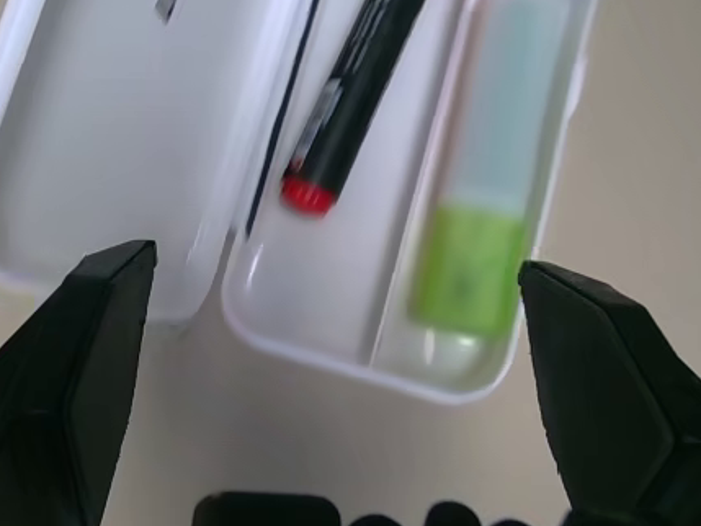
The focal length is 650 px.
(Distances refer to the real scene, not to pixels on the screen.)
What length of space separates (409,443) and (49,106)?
130 millimetres

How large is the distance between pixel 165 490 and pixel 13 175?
108mm

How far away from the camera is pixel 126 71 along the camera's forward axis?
14.9 centimetres

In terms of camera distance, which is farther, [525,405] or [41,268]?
[525,405]

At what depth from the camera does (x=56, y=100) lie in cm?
13.1

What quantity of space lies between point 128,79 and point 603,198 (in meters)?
0.141

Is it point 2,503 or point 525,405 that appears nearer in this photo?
point 2,503

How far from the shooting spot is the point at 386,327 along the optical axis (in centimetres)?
19.3

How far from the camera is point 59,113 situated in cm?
13.2

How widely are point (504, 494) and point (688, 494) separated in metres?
0.113

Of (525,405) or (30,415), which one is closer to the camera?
(30,415)

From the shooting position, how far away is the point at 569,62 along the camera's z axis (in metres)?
0.205

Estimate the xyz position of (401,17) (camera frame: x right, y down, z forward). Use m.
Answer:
(0.015, -0.076, 0.200)

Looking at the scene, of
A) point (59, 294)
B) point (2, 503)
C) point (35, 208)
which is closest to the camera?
point (2, 503)

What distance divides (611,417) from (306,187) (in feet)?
0.387

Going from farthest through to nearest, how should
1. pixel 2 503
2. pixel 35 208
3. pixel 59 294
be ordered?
pixel 35 208 → pixel 59 294 → pixel 2 503

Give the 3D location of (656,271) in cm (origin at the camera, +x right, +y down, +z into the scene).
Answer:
(8.9, 0.3, 19.6)

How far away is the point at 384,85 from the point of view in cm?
20.0

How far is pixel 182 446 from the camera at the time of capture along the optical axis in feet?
0.625

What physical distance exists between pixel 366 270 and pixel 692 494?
125 mm

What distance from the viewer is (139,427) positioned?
192 mm

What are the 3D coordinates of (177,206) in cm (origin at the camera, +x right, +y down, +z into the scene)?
(-4.7, -1.5, 17.2)

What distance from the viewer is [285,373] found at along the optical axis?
19.3 centimetres
